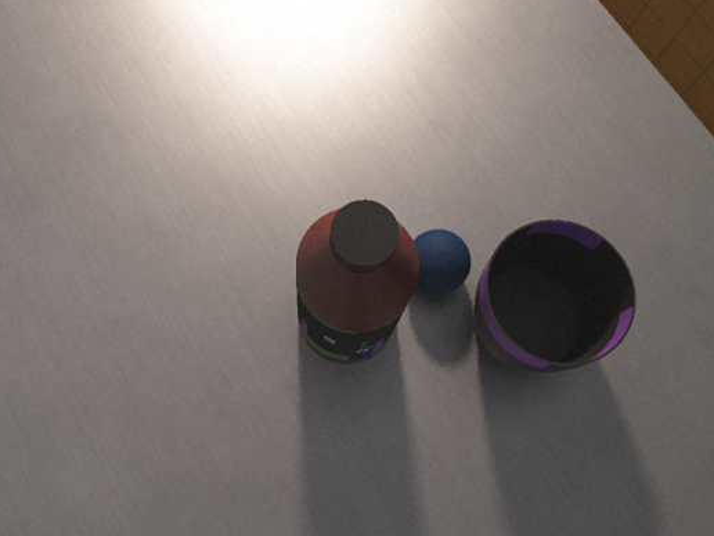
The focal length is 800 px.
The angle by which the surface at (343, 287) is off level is 62°.
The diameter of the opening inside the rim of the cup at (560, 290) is 7.8 cm.
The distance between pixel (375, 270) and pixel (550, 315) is 18.8 cm.
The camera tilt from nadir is 16°.
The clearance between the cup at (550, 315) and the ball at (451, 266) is 0.8 cm.
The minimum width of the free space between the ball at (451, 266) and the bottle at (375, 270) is 1.3 cm.
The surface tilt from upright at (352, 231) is 90°.
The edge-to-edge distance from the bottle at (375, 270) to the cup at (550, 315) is 4.1 cm.
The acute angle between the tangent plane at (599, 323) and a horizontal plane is 82°.
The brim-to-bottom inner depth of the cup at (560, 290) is 6.6 cm.
